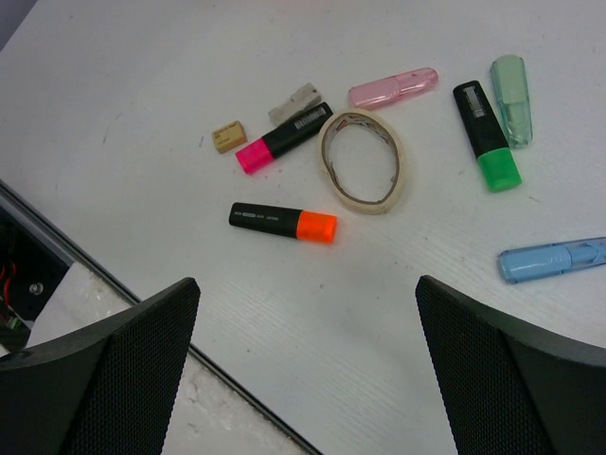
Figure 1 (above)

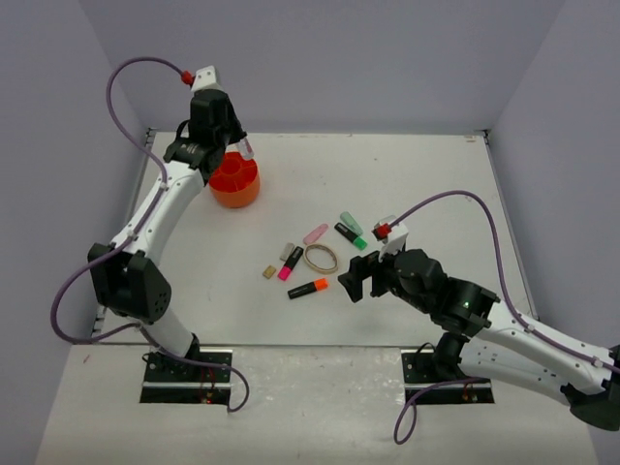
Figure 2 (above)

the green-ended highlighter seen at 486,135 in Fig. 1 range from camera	31.6 cm
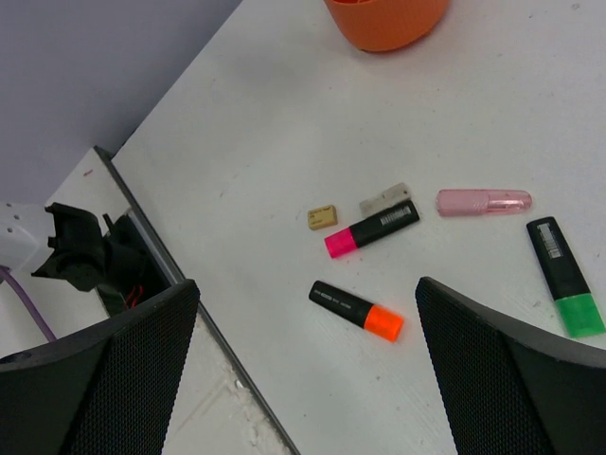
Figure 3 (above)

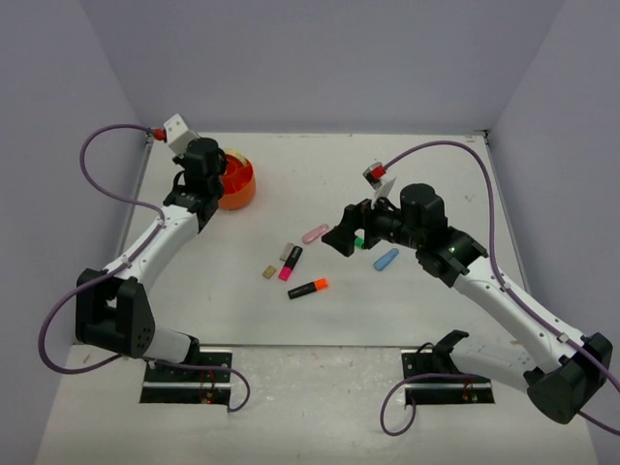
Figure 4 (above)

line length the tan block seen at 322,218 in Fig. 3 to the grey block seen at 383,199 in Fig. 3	7.3 cm
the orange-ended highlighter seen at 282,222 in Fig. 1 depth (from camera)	34.3 cm
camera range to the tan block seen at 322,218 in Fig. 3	43.4 cm
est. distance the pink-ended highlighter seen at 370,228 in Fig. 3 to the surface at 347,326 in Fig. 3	10.7 cm
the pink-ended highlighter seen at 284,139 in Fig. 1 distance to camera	36.5 cm
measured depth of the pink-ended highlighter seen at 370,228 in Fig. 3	40.1 cm
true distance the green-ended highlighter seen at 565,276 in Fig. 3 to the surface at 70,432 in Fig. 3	35.6 cm
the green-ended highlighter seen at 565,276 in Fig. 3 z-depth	31.1 cm
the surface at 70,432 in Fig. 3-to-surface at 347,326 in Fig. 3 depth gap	32.5 cm
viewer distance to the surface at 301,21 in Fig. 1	41.0 cm
